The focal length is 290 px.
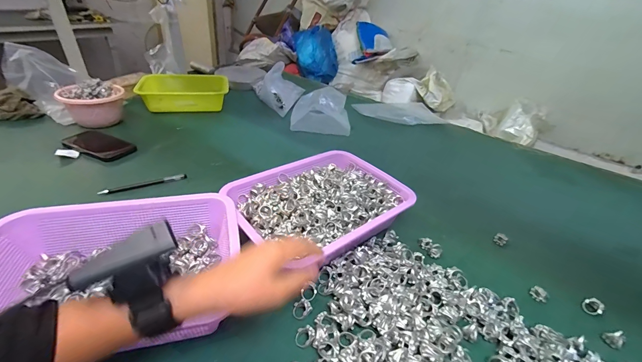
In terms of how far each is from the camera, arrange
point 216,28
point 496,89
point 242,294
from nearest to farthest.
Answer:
point 242,294
point 496,89
point 216,28

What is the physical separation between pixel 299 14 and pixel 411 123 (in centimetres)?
147.7

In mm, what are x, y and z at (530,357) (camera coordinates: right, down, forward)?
(267, 224, 374)

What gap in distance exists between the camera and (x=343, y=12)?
6.046 ft

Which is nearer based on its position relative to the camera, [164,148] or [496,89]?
[164,148]

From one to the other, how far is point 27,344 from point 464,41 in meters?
2.02

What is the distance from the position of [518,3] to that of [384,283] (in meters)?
1.74

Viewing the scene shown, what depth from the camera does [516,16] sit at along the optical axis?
150.9cm

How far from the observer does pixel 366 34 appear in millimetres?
1837

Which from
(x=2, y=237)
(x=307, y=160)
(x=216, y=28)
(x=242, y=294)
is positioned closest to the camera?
(x=242, y=294)

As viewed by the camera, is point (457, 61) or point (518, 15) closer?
point (518, 15)

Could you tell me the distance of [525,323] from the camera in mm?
420

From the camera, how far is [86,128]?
792 mm

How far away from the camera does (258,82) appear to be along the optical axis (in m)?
1.13

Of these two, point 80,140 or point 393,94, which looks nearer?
point 80,140

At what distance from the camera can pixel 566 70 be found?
1523 mm

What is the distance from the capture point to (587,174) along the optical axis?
0.84 metres

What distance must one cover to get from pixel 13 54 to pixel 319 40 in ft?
4.65

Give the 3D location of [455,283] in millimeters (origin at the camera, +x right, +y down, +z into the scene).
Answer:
(211, 161, 462)

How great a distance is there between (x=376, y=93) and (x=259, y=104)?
1.00 m

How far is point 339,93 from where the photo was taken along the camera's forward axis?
3.561ft

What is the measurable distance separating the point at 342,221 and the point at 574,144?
6.009 ft

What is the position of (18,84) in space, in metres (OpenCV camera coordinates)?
(-0.841, -0.269, 0.831)
